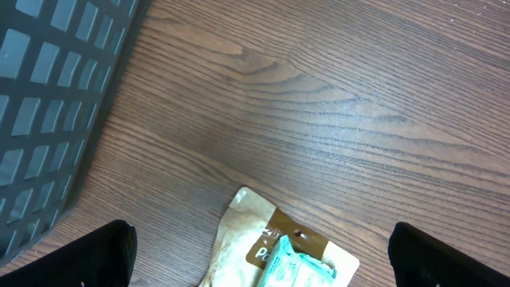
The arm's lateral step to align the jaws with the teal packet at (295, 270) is 37 mm to the right.
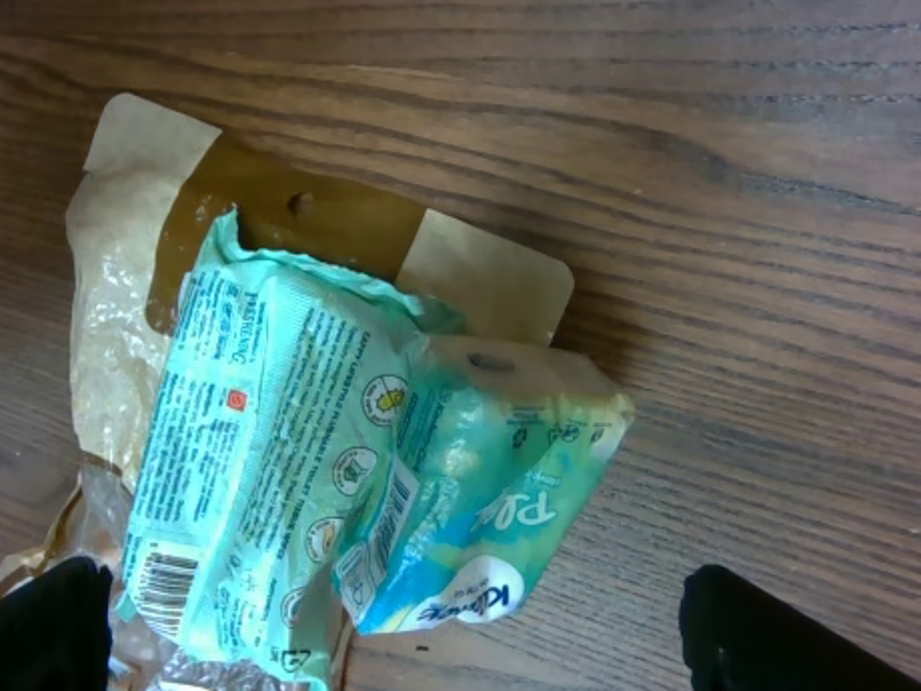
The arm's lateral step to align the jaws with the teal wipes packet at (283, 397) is 33 mm to the left.
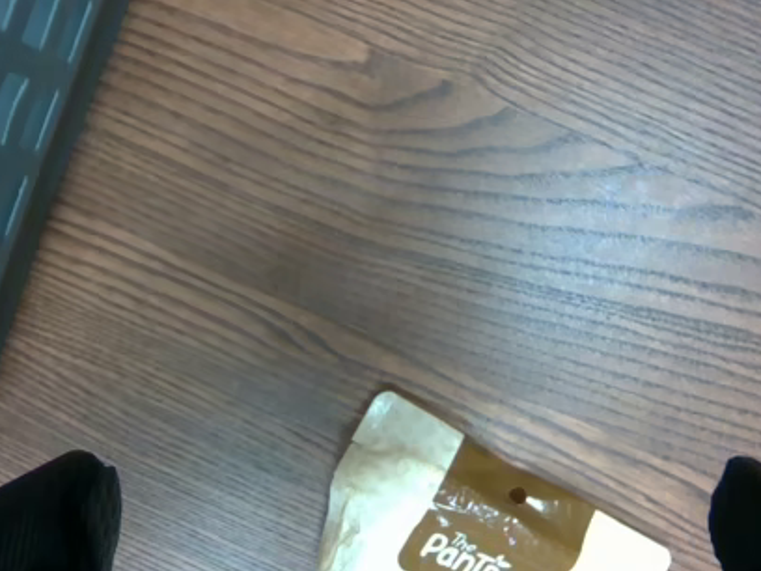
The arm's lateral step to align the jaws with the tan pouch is 24 mm to the right.
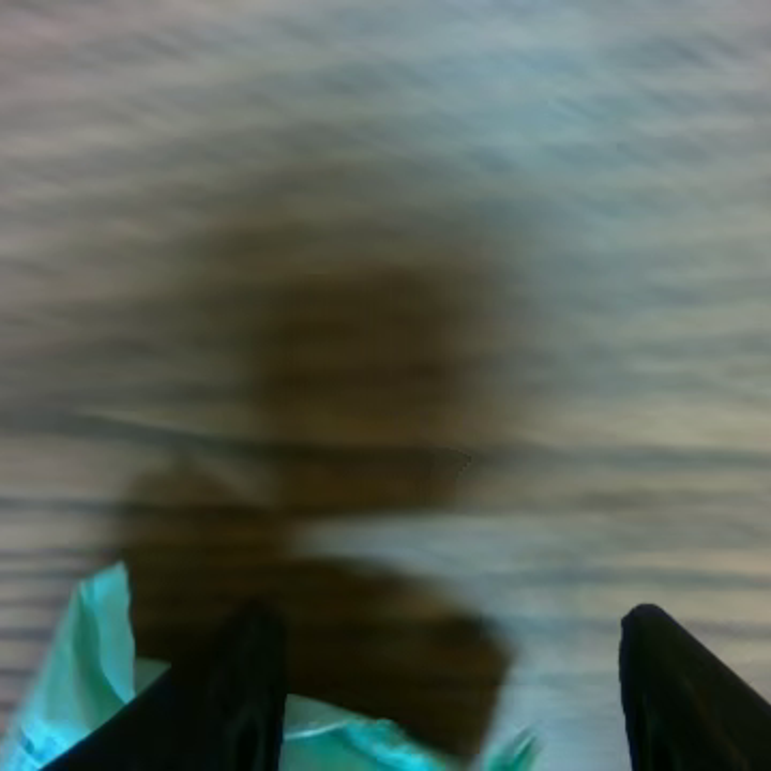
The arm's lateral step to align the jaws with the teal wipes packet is 21 mm to the left.
